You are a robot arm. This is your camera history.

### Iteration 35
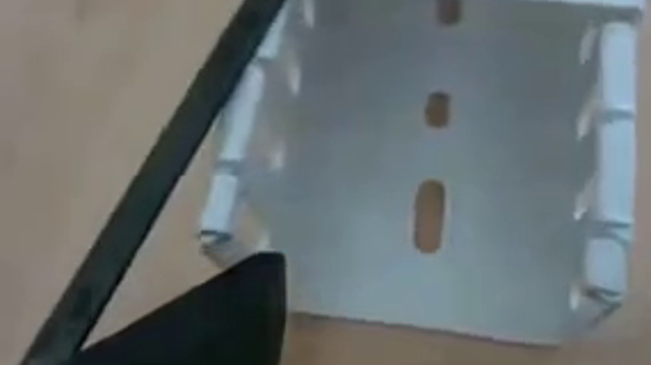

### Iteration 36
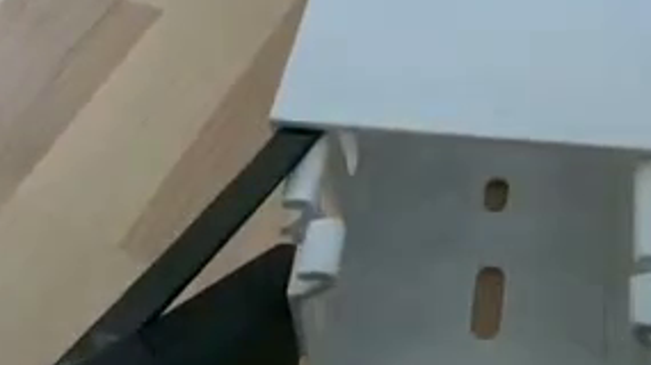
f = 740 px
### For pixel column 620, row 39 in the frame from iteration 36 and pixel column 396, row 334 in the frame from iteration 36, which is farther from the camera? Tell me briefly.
Pixel column 396, row 334 in the frame from iteration 36, I'd say.

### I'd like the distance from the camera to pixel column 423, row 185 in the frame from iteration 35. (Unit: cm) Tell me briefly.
Maybe 13.1 centimetres.

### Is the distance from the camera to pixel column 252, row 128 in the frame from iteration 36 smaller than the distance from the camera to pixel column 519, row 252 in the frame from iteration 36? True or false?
False.

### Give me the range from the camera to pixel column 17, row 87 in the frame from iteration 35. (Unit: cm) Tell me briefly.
Looks like 14.6 centimetres.

